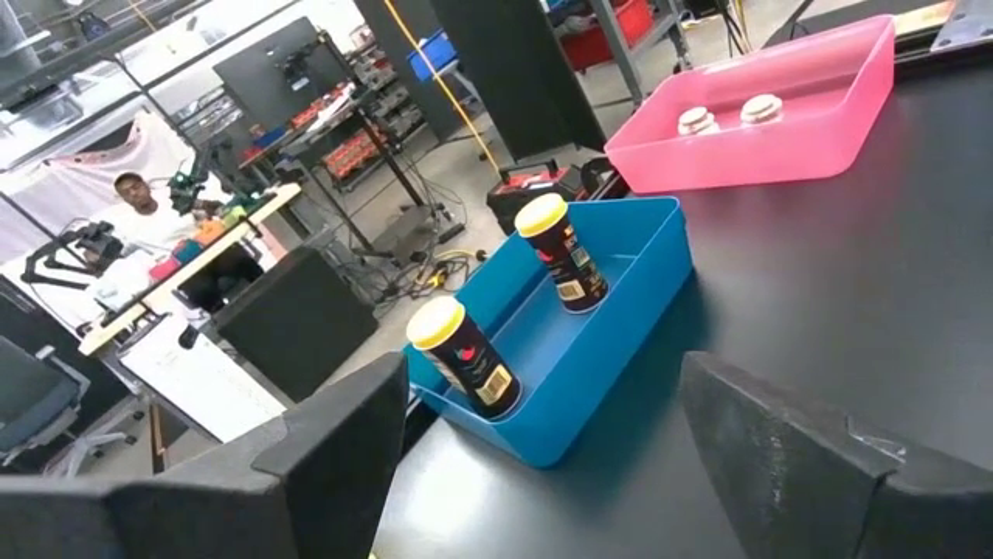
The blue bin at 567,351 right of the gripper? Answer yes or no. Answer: yes
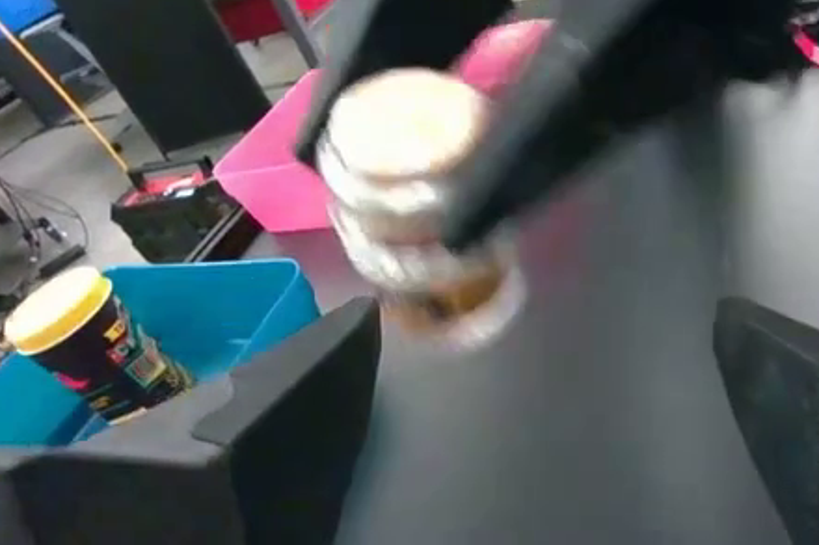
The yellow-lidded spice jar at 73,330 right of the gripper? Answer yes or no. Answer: no
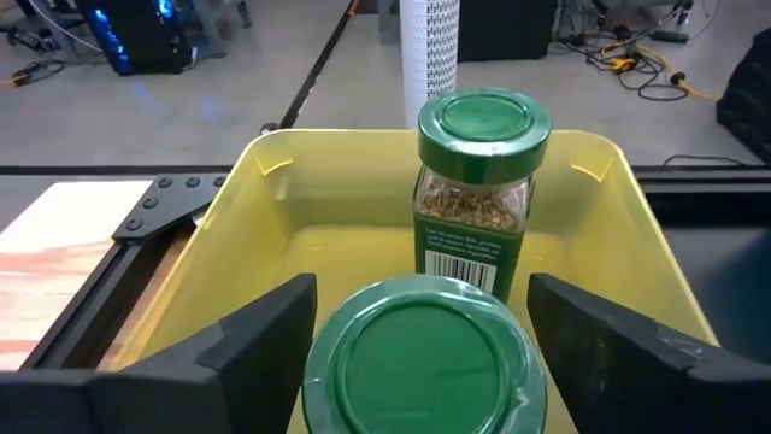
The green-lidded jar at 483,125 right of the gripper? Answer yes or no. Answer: yes
